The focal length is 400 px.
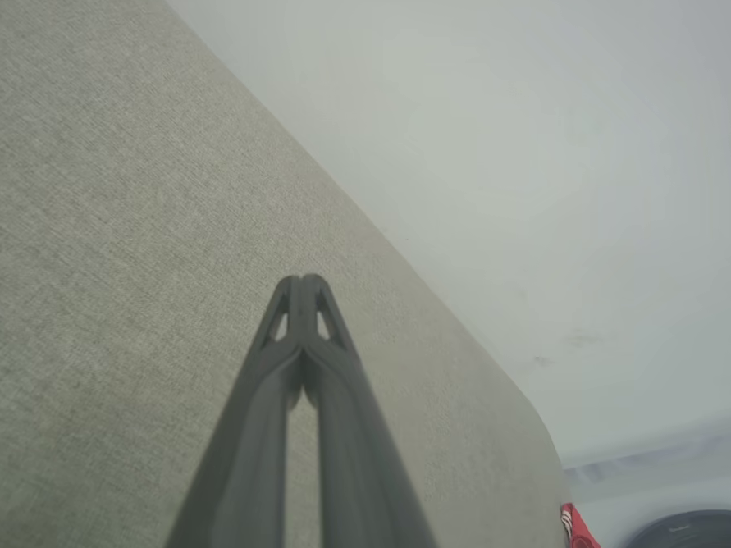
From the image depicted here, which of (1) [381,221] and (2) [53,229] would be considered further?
(1) [381,221]

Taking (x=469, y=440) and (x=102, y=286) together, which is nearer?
(x=102, y=286)

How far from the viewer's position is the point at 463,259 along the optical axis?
74.9cm

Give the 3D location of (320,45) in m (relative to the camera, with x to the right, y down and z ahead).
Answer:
(-0.060, -0.307, 0.520)

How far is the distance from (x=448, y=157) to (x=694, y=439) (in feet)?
3.27

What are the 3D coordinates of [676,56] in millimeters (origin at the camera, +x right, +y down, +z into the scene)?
(405, -284, 538)

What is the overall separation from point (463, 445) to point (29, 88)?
1.341 ft

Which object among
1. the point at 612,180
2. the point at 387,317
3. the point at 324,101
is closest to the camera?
the point at 387,317

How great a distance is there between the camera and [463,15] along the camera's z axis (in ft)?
1.65

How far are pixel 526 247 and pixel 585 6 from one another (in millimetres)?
362

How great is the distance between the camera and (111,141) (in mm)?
202

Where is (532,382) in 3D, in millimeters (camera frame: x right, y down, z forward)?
(378, 246, 965)

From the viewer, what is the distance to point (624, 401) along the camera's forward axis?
98.5cm

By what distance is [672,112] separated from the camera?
58.4cm

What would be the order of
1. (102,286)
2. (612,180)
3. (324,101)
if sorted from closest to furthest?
(102,286), (324,101), (612,180)

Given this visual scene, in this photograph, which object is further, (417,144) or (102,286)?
(417,144)

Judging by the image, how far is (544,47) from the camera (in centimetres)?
52.8

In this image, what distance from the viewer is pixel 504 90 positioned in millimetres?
562

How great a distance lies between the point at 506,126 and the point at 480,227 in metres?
0.17

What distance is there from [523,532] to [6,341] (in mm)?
452

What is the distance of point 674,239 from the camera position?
717mm

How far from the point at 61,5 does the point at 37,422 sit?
0.25 metres

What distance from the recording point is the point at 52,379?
0.14 meters
